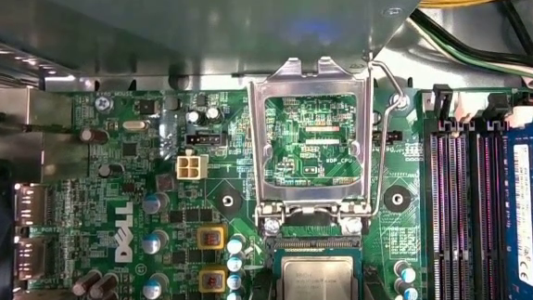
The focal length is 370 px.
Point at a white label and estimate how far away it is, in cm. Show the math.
Location: (520, 150)
Endpoints: (521, 145), (527, 283)
Span in pixels = √((527 − 521)² + (283 − 145)²) = 138 px
Real span ≈ 5.4 cm
Depth = focal length × real span ÷ span in pixels = 370 × 5.4 ÷ 138 = 14.5 cm
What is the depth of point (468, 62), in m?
0.161
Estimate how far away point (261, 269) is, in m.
0.157
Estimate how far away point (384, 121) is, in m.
0.145
